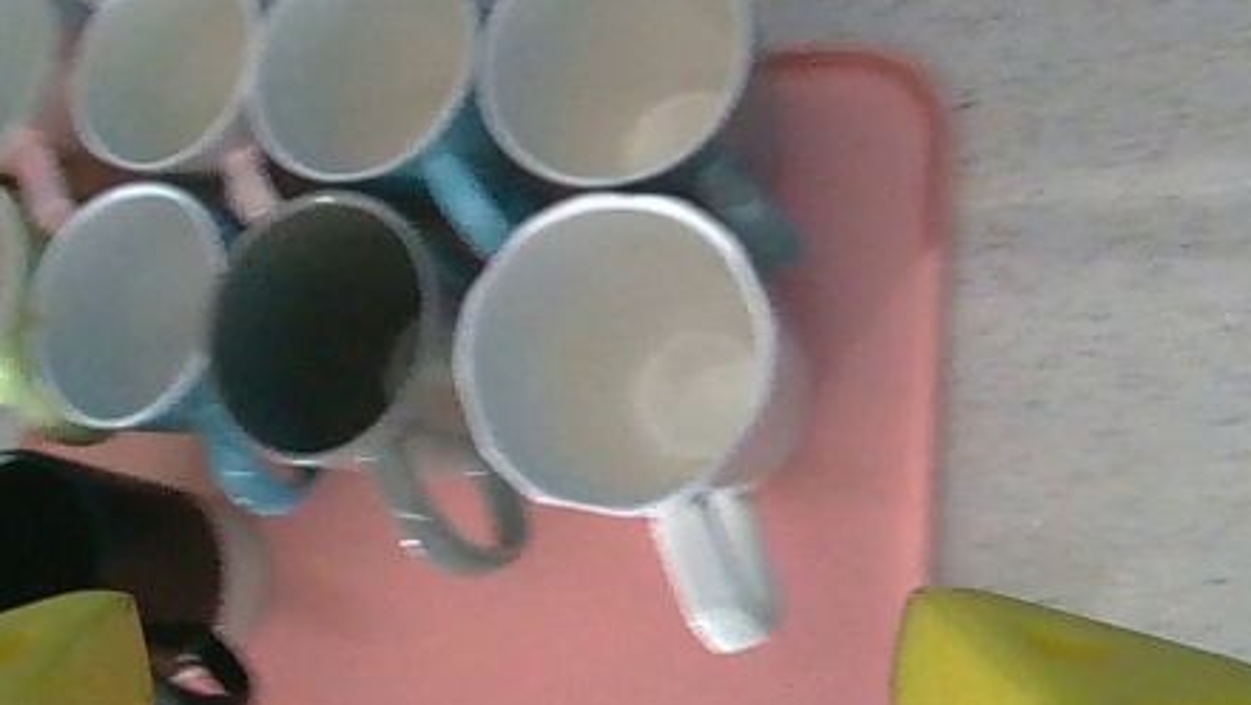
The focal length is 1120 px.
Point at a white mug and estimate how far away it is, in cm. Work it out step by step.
Position in the image: (621, 38)
Endpoints: (493, 135), (753, 84)
Size in the image = √((753 − 493)² + (135 − 84)²) = 265 px
Actual size ≈ 7.5 cm
Distance from the camera = focal length × actual size ÷ size in the image = 1120 × 7.5 ÷ 265 = 31.7 cm
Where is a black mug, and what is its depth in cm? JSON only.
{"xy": [32, 527], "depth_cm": 39.4}
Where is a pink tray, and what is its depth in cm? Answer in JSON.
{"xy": [544, 689], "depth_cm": 38.2}
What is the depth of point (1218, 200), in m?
0.339
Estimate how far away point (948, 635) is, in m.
0.083
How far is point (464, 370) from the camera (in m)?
0.299
